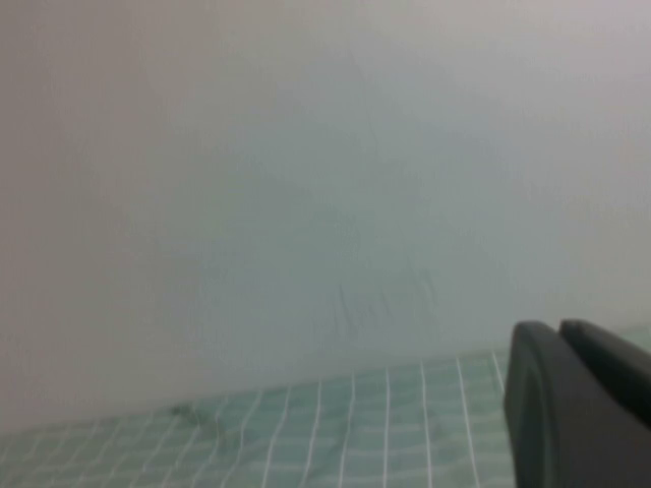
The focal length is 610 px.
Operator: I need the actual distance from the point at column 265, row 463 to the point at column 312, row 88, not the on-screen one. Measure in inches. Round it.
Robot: 18 inches
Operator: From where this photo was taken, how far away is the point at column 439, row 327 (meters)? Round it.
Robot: 0.86 meters
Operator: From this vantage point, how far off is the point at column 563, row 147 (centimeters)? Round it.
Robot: 75 centimeters
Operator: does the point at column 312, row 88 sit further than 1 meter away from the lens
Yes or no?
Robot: No
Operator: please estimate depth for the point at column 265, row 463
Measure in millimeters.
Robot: 758 millimeters
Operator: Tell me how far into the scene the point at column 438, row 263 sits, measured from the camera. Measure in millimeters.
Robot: 819 millimeters
